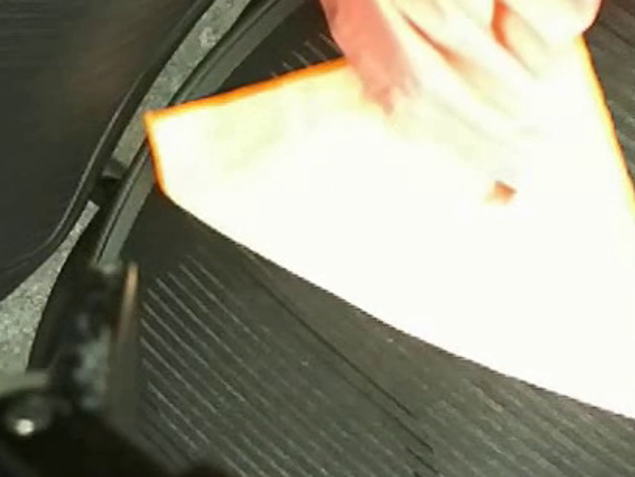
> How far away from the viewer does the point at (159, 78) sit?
29.4 inches.
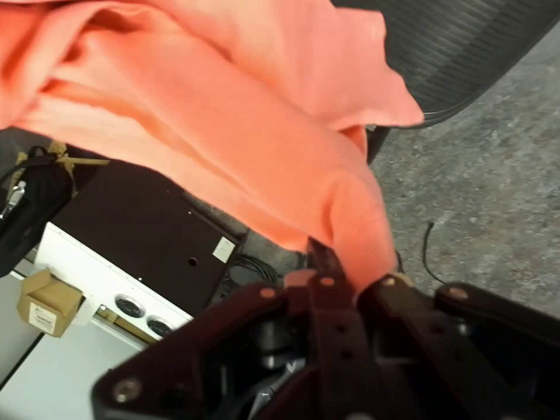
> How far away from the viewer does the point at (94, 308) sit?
62.2 inches.
